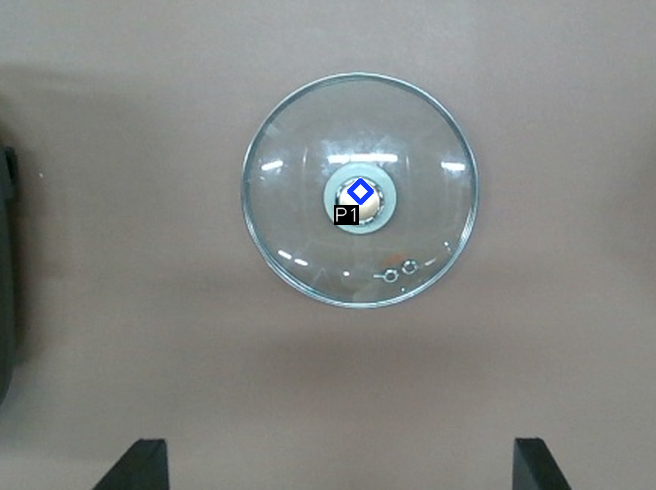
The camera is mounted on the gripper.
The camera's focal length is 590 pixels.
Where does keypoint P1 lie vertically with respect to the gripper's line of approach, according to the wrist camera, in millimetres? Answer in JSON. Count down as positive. {"down_mm": -64}
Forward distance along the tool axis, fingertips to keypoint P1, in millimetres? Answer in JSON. {"value_mm": 422}
